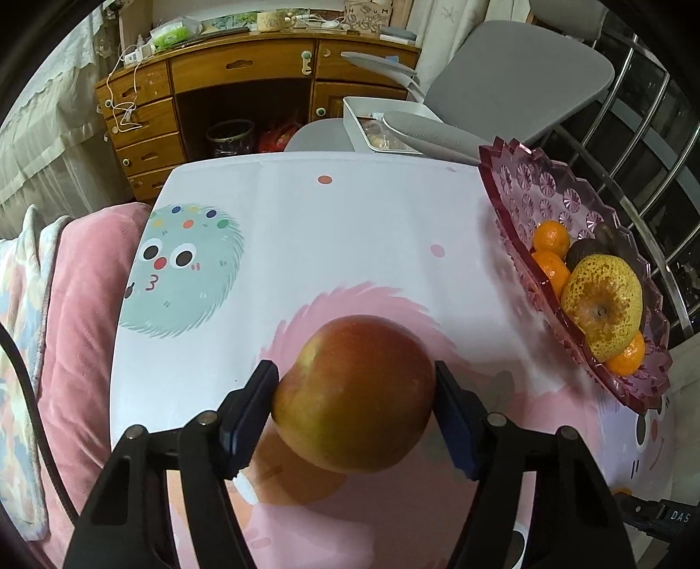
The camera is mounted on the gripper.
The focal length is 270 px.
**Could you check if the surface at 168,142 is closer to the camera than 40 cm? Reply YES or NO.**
NO

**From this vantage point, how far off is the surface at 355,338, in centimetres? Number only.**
9.6

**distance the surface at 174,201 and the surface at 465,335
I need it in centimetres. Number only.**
25.9

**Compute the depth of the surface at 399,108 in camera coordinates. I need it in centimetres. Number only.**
63.2

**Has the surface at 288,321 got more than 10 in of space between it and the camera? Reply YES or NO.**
NO

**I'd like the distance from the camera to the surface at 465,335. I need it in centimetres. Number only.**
16.8

